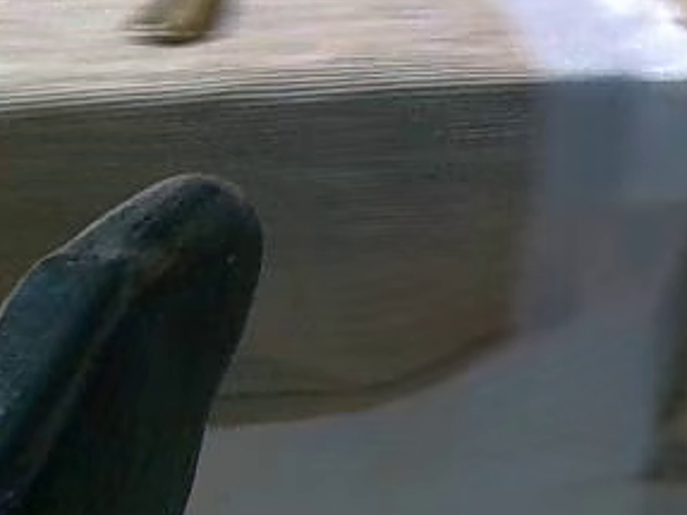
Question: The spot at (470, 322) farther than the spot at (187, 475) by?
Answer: 15.4 cm

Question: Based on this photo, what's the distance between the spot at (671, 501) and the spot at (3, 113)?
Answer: 22.9 cm

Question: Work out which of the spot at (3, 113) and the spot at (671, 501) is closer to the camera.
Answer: the spot at (3, 113)

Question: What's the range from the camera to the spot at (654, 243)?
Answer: 23.6 cm

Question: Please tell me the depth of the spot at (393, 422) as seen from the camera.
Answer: 27.1 cm

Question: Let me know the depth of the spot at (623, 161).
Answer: 21.9 cm

